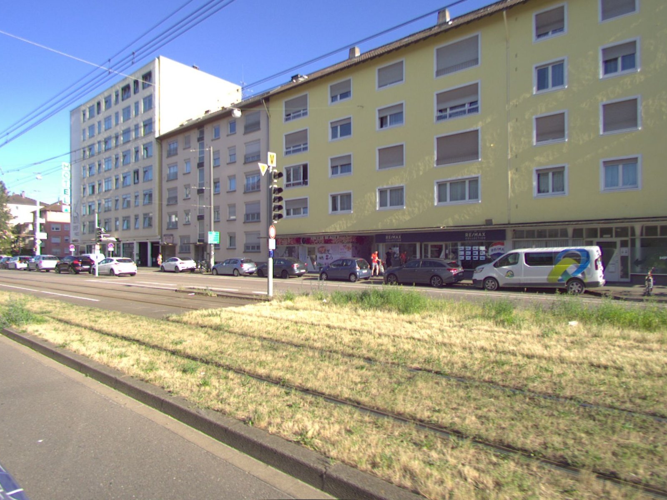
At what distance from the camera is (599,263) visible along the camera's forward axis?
18037mm

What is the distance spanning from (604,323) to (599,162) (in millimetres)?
17006

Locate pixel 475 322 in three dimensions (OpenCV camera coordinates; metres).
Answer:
(2.93, 1.46, 8.82)

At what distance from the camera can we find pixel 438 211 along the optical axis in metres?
27.0

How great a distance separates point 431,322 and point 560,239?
17.2 metres

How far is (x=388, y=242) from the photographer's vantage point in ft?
95.5

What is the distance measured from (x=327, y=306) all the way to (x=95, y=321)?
5533 mm

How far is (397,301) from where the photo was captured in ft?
35.0

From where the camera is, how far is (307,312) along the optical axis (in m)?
10.6

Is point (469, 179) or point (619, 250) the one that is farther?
point (469, 179)

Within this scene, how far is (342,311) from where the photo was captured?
1044 centimetres

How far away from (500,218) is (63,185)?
67714 mm

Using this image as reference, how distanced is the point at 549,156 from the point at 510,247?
5.18 meters

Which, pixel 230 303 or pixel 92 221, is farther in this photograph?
pixel 92 221

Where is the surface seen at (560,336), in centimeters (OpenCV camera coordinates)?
(388, 144, 738)

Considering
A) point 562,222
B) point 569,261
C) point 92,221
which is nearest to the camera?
point 569,261

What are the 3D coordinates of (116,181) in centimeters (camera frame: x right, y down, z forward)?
(-2999, -920, 5565)

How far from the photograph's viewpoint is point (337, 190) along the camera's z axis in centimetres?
3209

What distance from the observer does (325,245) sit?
32.9 m

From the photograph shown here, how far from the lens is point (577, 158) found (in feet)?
73.4

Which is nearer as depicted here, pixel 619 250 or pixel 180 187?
pixel 619 250

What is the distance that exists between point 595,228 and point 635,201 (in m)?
2.02

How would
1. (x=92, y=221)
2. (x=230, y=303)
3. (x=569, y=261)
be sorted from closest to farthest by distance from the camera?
(x=230, y=303) → (x=569, y=261) → (x=92, y=221)
